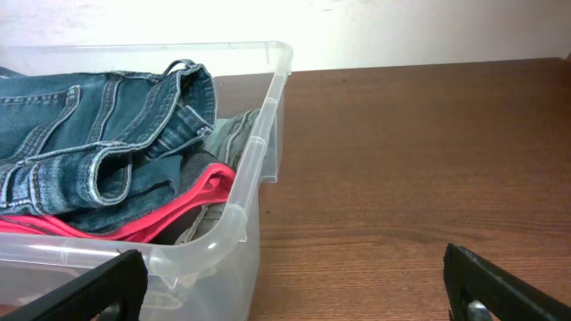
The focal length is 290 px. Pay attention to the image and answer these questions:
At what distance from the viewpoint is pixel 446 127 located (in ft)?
1.369

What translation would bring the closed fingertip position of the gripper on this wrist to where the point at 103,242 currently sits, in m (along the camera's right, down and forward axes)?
(-0.078, 0.002, 0.030)

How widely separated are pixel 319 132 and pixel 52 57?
0.362 metres

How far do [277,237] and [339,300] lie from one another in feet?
0.269

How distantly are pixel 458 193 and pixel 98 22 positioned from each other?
65.0 centimetres

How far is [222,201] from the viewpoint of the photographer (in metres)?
0.244

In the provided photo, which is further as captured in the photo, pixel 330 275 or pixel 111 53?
pixel 111 53

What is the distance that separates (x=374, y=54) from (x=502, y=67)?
9.79 inches

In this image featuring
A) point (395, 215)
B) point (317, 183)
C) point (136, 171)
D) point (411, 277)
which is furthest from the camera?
point (317, 183)

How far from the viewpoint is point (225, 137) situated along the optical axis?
0.983 feet

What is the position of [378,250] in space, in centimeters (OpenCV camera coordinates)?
(9.0, 8.5, 27.0)

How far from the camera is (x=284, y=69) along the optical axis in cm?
26.8

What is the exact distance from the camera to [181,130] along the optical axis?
240 millimetres

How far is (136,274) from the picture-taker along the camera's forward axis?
84mm

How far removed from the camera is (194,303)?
199mm

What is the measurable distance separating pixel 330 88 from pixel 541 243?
14.57 inches

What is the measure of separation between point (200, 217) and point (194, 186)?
0.027m

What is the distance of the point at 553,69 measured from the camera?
1.787 ft

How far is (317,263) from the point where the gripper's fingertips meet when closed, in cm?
18.1

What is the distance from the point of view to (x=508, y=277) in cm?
6.7

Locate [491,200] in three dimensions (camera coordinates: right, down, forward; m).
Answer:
(0.224, 0.044, 0.308)

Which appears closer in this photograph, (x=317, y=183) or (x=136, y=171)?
(x=136, y=171)

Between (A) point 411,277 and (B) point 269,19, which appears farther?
(B) point 269,19

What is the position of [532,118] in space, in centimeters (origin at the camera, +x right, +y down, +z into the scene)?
(36.8, -6.1, 42.3)

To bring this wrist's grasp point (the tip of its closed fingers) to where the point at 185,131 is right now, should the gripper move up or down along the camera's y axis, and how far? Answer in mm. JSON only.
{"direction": "up", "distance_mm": 58}

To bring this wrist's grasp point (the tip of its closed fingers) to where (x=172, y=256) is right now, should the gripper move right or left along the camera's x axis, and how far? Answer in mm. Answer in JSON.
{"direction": "left", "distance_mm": 46}

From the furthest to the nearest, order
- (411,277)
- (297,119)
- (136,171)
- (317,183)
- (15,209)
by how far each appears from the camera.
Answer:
(297,119) > (317,183) > (411,277) > (136,171) > (15,209)
